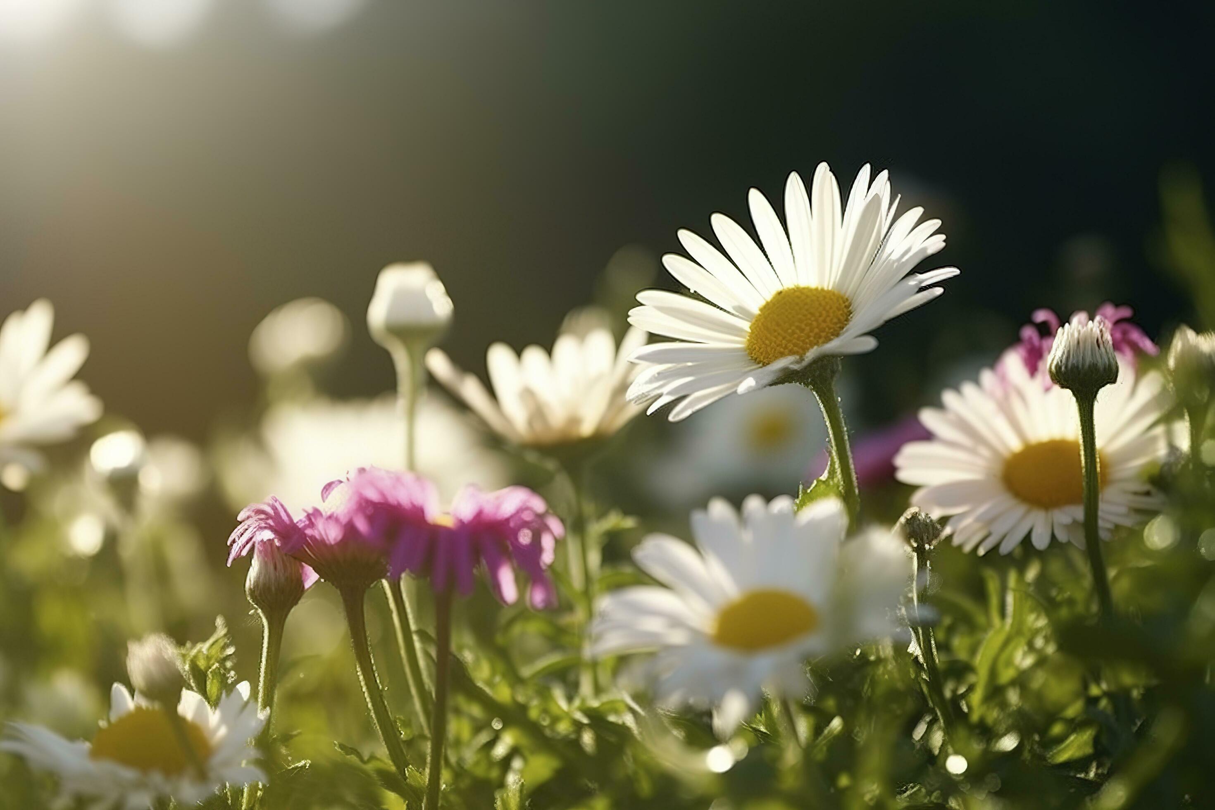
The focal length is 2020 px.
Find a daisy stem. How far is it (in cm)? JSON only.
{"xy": [396, 585], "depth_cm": 26.2}
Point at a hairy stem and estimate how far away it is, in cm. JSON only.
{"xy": [1092, 501], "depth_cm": 25.0}
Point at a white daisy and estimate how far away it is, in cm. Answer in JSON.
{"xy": [784, 291], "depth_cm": 28.6}
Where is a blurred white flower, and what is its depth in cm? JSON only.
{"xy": [754, 602], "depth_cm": 22.9}
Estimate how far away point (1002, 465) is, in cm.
28.7
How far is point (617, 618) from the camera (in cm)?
22.5
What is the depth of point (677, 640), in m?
0.227
